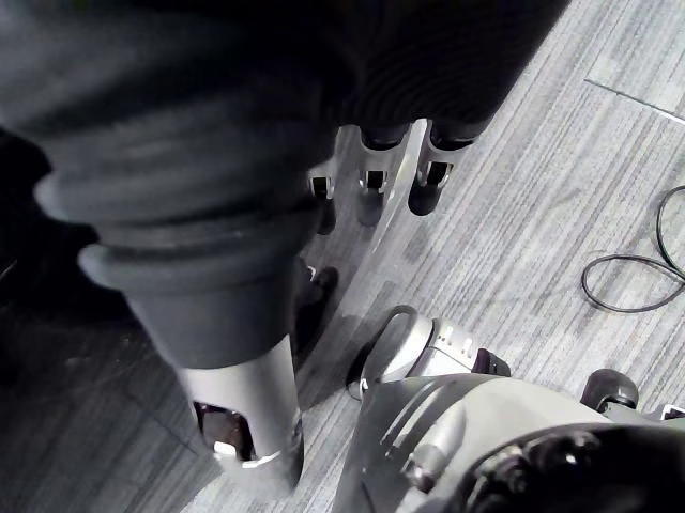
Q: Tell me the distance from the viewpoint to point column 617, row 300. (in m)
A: 0.535 m.
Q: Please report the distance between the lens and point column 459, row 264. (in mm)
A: 573 mm.
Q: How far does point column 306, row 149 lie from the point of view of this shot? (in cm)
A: 5.9 cm.
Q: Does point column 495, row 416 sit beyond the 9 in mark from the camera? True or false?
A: False.
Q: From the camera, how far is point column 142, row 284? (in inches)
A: 2.1 in.
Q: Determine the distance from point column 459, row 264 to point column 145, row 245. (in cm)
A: 58.0 cm.
